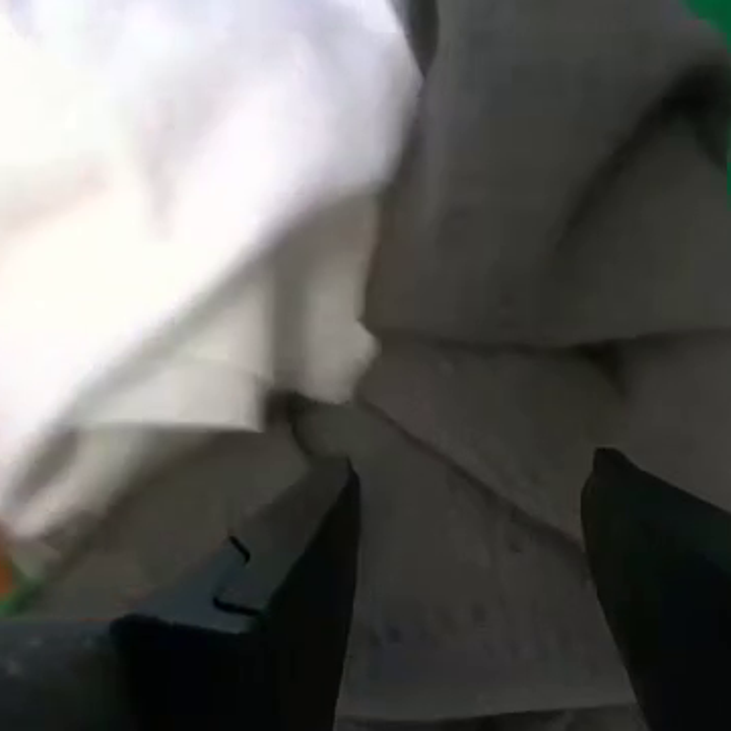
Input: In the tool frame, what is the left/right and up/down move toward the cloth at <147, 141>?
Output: left: 5.7 centimetres, up: 5.4 centimetres
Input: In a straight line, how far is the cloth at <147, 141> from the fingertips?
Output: 8.4 centimetres
